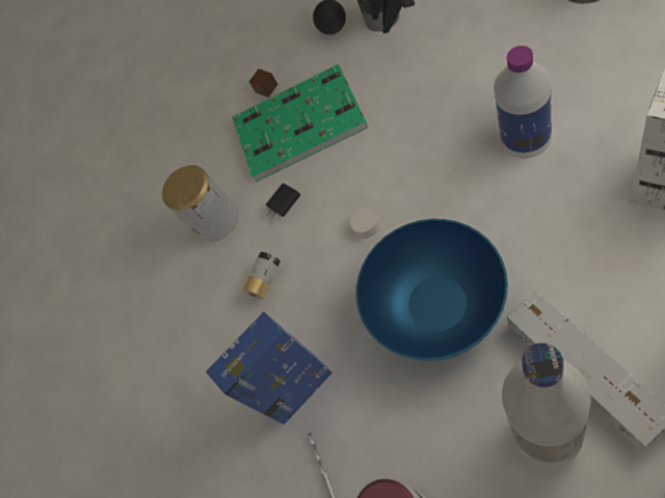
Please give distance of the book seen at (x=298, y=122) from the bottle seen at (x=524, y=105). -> 37.3 centimeters
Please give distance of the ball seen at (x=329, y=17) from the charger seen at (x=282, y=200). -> 32.9 centimeters
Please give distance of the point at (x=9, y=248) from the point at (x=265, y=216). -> 48.6 centimeters
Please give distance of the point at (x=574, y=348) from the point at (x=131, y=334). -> 62.4 centimeters
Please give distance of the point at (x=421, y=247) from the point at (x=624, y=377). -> 28.9 centimeters
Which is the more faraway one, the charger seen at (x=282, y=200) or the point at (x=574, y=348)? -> the charger seen at (x=282, y=200)
